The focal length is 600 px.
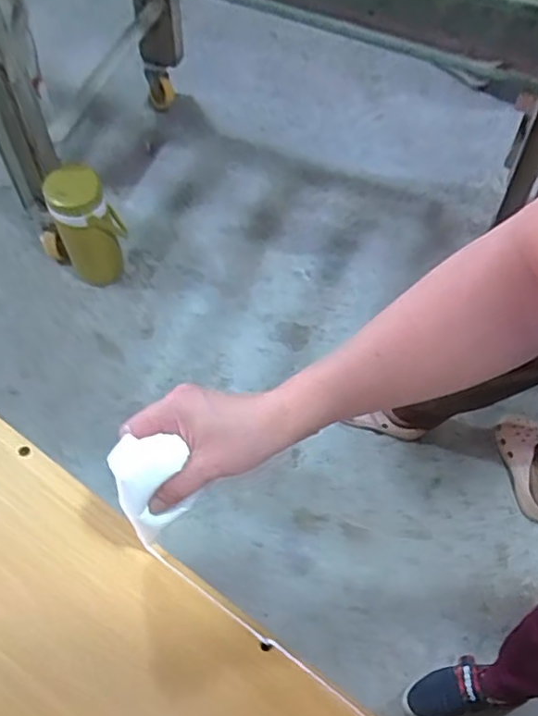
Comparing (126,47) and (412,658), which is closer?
(412,658)

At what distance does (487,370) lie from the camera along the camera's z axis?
16.27 inches

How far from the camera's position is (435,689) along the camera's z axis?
0.966m

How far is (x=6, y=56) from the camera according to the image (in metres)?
1.320

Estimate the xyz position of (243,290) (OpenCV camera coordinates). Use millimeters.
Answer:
(-54, -140, 1583)

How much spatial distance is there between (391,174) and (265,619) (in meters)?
1.302

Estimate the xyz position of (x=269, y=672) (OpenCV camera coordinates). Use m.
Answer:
(0.000, 0.238, 0.414)

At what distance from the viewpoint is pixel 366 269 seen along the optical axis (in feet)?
5.383

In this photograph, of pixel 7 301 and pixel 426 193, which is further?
pixel 426 193

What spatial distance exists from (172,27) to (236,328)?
888mm

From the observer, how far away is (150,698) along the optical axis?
0.400 meters

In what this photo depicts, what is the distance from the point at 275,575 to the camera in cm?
113.4

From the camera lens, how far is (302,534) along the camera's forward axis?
3.910 feet

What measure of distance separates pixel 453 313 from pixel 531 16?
28.13 inches

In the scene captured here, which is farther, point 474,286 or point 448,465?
point 448,465

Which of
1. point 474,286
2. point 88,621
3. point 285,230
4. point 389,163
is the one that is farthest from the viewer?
point 389,163

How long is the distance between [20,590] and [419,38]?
0.921 metres

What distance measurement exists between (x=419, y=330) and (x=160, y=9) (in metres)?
1.675

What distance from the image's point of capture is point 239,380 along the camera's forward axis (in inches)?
56.54

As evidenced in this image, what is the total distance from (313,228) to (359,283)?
209 millimetres

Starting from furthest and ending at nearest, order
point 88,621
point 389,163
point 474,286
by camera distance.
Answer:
point 389,163, point 88,621, point 474,286

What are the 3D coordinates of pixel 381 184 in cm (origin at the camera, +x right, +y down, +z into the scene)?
(32.5, -44.2, 182.7)

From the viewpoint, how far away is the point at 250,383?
143.9 centimetres
